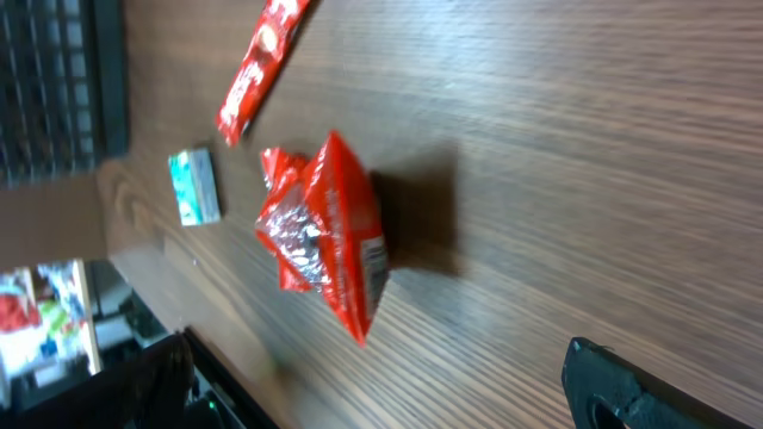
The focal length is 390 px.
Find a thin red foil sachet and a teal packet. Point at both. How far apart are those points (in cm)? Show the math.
Thin red foil sachet: pixel (318, 222), depth: about 19.4 cm
Teal packet: pixel (192, 174), depth: about 37.4 cm
Difference across the image: about 15.6 cm
Depth difference = 37.4 - 19.4 = 18.0 cm
Distance = sqrt(difference across the image^2 + depth difference^2) = sqrt(15.6^2 + 18.0^2) = 23.8 cm
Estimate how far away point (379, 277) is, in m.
0.210
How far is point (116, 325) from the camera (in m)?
2.112
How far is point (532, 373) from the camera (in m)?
0.196
